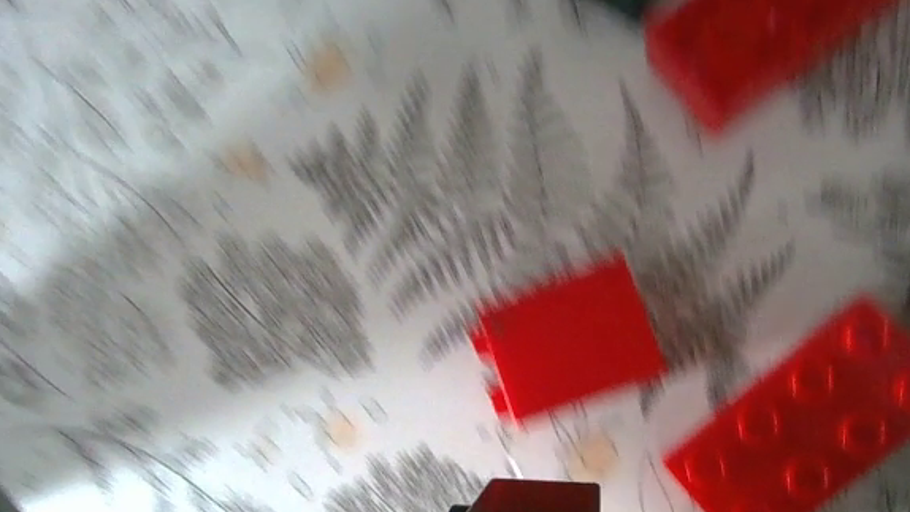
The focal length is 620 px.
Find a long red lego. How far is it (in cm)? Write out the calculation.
Position in the image: (860, 389)
Opposite edges: (769, 373), (856, 477)
Apparent size = sqrt((856 - 769)^2 + (477 - 373)^2) = 136 px
True size: about 3.0 cm
Depth = focal length * true size / apparent size = 620 * 3.0 / 136 = 13.7 cm
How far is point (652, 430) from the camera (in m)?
0.172
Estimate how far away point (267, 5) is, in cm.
21.6
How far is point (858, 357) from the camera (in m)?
0.143
